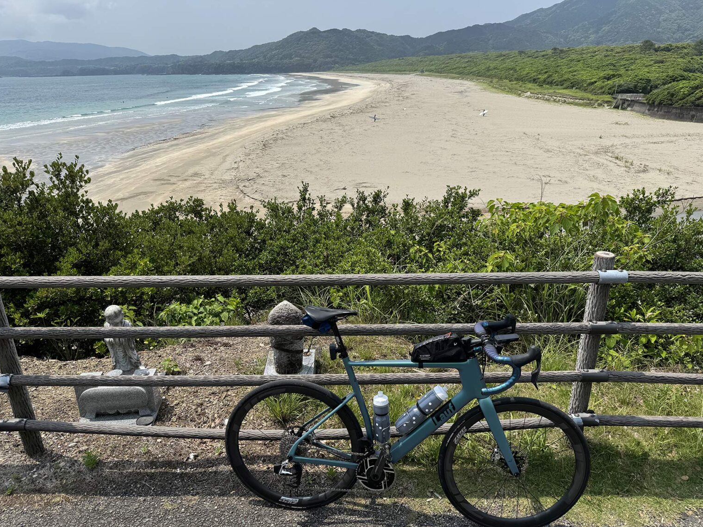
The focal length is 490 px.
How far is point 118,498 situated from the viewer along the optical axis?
3.08m

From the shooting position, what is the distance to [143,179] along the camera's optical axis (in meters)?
19.0

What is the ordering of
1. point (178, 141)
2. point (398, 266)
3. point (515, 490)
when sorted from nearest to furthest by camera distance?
point (515, 490), point (398, 266), point (178, 141)

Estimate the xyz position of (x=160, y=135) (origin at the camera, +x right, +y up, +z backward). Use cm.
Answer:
(-1197, 802, -3049)

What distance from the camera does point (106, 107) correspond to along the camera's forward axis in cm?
5237

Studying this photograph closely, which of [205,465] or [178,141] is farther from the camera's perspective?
[178,141]

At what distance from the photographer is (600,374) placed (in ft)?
10.4

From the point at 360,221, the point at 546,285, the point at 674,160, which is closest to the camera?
the point at 546,285

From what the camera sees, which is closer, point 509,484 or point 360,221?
point 509,484

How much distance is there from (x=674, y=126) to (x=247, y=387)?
32.6 m

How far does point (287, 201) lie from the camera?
51.1 feet

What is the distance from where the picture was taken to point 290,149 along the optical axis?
952 inches

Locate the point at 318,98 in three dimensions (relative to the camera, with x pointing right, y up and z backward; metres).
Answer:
(-3.88, 19.46, -57.33)

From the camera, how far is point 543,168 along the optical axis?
741 inches

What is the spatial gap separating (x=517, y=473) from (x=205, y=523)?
6.04 feet

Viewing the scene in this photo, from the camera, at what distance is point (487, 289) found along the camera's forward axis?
507cm

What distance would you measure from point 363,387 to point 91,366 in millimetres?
2675

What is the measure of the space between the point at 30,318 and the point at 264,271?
9.15 ft

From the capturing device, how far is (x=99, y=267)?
5.85 meters

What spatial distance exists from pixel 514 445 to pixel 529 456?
33 cm

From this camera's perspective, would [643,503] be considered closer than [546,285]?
Yes

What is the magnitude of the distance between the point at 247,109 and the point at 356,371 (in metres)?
46.4

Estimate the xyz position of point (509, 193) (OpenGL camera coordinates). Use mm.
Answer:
(5154, 2284, -15846)
